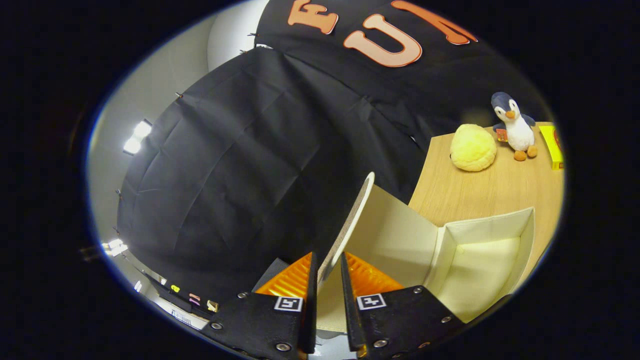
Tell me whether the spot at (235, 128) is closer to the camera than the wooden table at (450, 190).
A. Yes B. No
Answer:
B
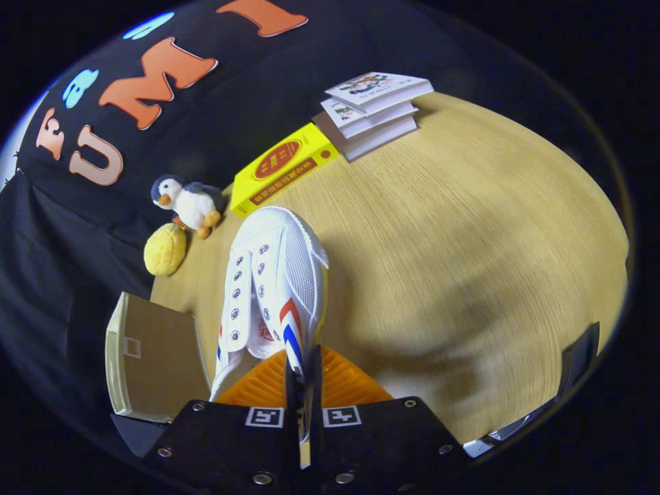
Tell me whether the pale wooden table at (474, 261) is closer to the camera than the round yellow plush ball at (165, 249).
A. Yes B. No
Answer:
A
